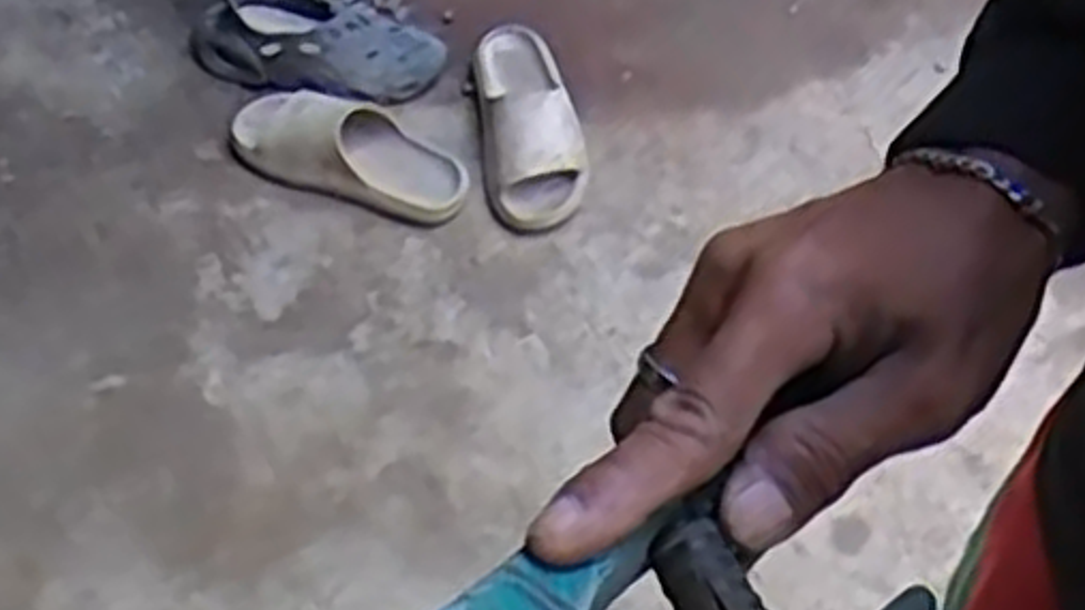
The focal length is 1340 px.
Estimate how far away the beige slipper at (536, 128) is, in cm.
170.4
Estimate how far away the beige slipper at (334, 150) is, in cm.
165.8
